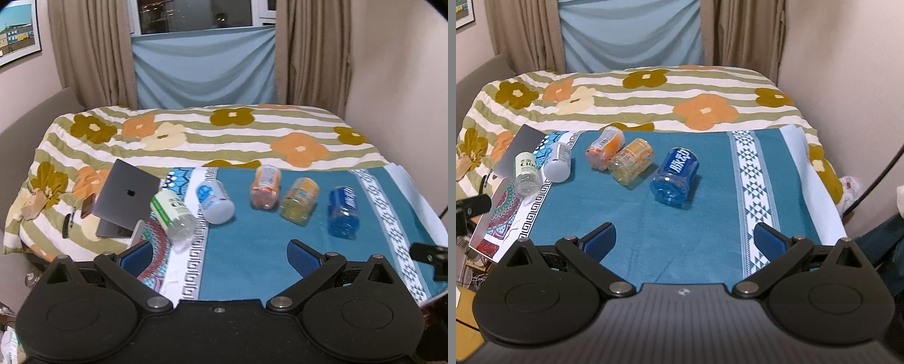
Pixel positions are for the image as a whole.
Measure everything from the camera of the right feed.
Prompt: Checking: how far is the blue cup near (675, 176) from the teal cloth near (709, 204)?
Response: 81 millimetres or so.

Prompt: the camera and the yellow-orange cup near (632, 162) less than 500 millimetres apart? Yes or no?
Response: Yes

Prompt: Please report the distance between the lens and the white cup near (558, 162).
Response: 378 millimetres or so.

